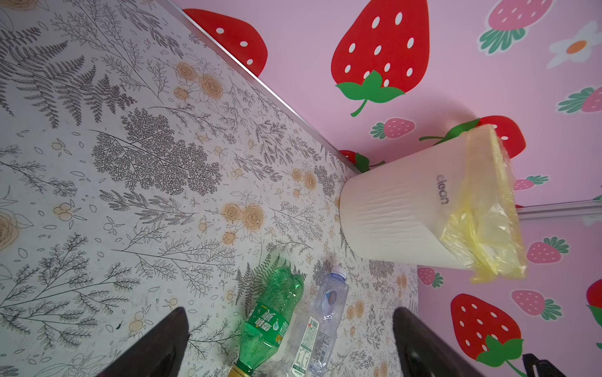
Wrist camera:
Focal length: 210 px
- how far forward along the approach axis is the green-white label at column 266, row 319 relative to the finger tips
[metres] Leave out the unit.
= 0.135
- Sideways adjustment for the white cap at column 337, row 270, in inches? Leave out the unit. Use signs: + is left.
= -3.9
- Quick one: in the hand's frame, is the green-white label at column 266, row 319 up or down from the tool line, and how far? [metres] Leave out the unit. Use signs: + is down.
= 0.192
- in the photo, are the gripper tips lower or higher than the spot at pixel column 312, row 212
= lower
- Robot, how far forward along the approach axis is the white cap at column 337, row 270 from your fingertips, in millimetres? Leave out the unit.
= 275
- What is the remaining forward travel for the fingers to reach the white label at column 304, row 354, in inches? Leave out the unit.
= 5.1
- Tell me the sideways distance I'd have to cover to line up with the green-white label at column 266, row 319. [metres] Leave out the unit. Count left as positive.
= 0.034
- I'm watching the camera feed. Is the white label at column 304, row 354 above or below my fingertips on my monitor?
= below
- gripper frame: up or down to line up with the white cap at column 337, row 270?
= down
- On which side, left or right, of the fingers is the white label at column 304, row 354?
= right
